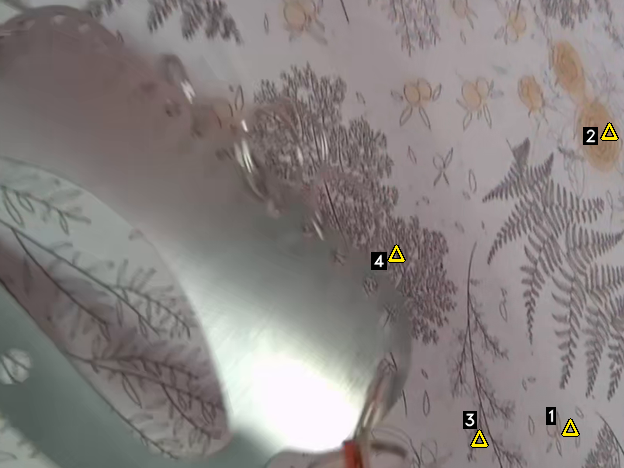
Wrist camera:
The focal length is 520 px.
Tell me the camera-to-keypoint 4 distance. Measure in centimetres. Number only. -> 21.9
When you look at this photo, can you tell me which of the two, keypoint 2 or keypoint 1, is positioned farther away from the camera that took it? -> keypoint 2
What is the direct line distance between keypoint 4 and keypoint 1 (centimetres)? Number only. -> 12.7
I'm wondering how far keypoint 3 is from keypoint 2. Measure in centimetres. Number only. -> 19.3
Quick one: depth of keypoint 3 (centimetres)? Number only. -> 22.3
